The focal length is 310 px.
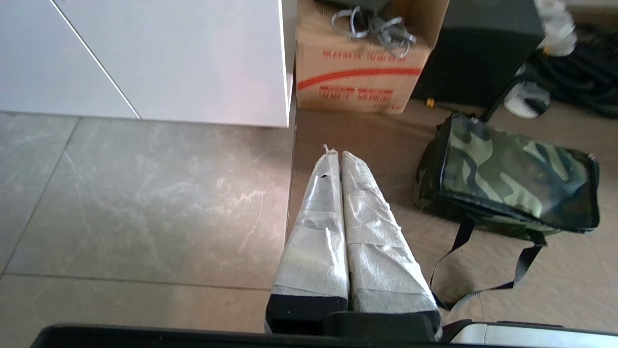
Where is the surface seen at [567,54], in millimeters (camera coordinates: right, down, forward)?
(775, -375, 934)

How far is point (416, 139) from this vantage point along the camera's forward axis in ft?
2.88

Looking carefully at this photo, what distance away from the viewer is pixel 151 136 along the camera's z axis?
852 mm

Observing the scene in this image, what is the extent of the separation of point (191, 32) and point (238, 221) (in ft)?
1.37

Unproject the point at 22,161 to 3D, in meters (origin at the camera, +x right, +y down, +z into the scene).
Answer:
(-0.761, -0.048, 0.821)

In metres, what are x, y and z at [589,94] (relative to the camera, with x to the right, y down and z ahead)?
(0.823, -0.250, 0.912)

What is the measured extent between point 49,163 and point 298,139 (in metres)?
0.66

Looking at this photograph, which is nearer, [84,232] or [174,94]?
[174,94]

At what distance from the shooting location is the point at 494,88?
33.61 inches

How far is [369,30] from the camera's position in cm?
69.2

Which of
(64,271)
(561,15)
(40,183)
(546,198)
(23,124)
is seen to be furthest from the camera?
(561,15)

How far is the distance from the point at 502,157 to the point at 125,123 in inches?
37.66

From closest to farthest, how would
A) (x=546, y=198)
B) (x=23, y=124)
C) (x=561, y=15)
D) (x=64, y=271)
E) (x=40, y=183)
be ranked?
(x=546, y=198), (x=64, y=271), (x=40, y=183), (x=23, y=124), (x=561, y=15)

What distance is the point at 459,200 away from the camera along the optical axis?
63.8 cm

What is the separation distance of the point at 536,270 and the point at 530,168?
0.837 ft

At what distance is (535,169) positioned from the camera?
64.2 centimetres

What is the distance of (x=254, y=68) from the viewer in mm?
581

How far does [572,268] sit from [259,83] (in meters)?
0.82

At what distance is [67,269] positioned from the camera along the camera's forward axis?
693 millimetres

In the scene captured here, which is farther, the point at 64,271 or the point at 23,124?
the point at 23,124

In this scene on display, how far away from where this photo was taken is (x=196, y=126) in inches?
34.56

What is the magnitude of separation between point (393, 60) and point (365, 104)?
17.0 cm

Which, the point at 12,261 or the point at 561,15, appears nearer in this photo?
the point at 12,261
